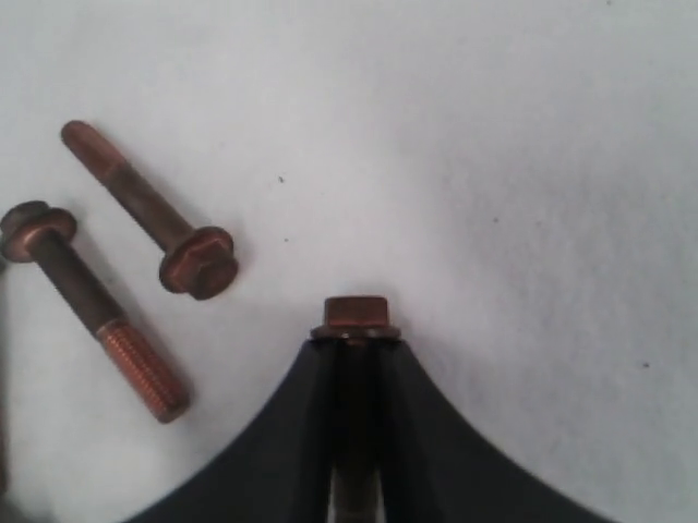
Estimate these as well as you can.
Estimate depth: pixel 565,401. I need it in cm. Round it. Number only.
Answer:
11
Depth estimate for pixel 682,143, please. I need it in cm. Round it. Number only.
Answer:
11
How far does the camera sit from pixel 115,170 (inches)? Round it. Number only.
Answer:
6
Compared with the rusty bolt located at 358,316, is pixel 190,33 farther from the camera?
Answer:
yes
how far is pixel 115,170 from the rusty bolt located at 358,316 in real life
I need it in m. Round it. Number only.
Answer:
0.08
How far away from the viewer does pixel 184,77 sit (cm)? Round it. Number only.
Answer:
16
